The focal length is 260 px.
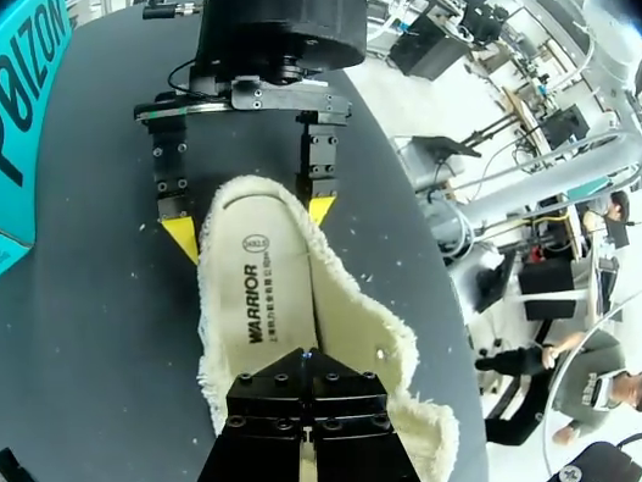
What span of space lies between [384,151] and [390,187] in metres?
0.047

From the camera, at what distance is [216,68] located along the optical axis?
0.100 m

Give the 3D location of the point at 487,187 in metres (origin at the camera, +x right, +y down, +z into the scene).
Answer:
(0.993, -0.334, 1.280)

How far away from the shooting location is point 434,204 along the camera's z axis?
0.925 metres

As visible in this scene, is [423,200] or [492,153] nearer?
[423,200]

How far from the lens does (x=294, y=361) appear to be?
0.308 ft

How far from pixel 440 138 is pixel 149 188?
37.35 inches

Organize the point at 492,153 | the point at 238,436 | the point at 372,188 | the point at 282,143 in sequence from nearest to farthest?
the point at 238,436 → the point at 282,143 → the point at 372,188 → the point at 492,153

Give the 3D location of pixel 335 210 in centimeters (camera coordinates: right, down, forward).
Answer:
(1.3, -2.8, 23.2)

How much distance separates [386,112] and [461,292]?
1159 millimetres

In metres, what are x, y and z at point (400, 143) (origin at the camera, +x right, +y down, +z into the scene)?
(0.320, -0.394, 0.954)

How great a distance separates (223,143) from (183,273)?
117mm

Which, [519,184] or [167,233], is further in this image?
[519,184]

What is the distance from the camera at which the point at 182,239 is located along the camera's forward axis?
13.9 cm

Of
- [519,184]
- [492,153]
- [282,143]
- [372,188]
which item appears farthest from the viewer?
[492,153]

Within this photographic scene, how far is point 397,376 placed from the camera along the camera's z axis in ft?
0.345

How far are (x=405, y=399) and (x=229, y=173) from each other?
0.656 feet

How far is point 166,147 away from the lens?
117 mm

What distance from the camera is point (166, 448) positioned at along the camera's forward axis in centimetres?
12.2

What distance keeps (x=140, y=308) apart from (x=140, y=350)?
0.104 ft

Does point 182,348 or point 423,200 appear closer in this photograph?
point 182,348

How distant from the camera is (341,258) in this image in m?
0.222

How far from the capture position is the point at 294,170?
225 mm
